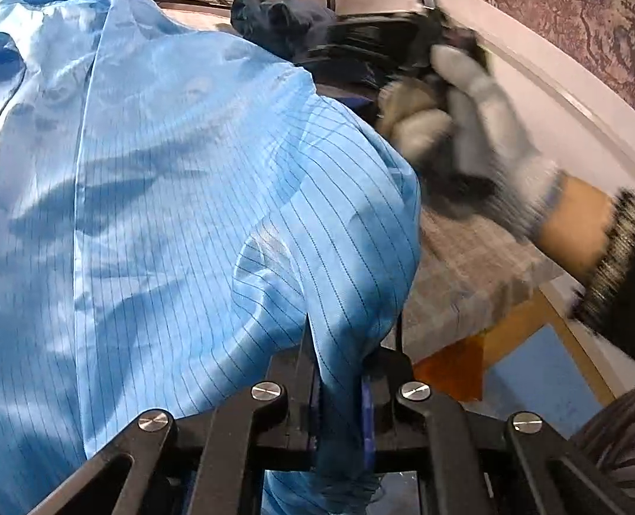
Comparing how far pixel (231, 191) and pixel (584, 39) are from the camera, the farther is pixel (584, 39).
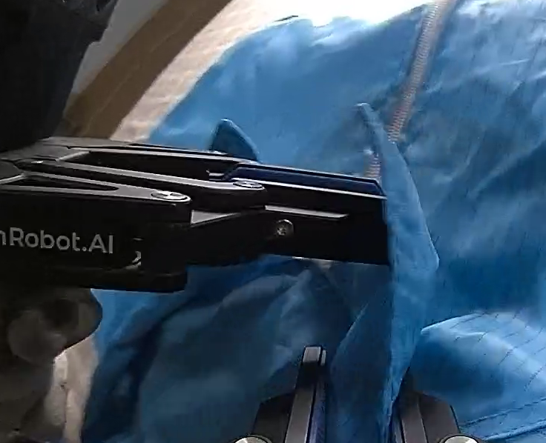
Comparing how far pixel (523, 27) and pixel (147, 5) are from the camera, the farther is pixel (147, 5).
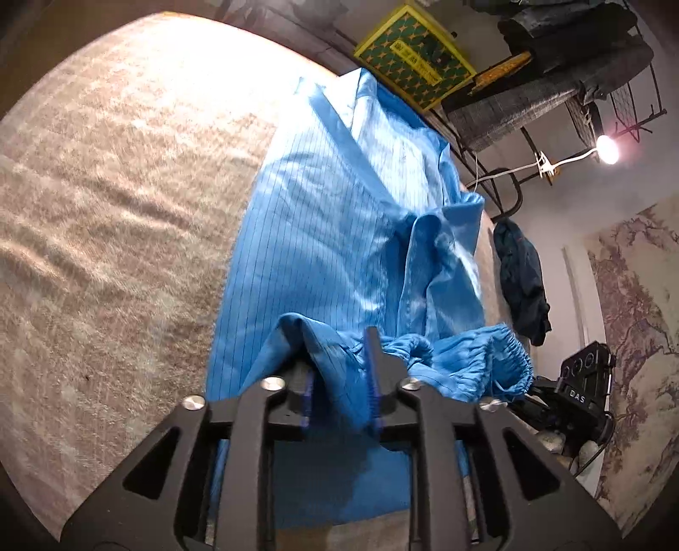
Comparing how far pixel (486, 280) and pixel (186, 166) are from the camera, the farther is pixel (486, 280).
